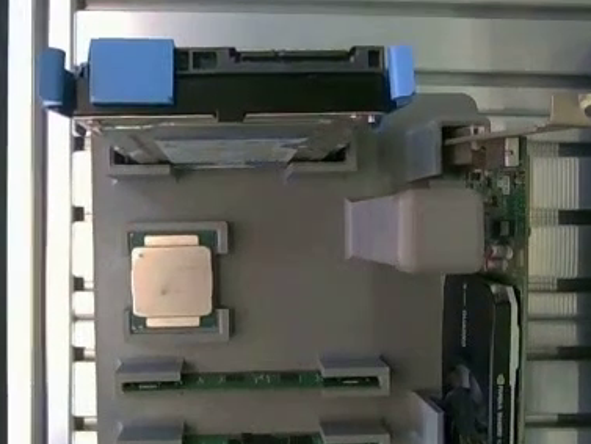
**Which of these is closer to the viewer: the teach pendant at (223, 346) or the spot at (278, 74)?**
can't see any teach pendant

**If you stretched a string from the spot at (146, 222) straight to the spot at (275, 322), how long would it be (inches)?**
4 inches

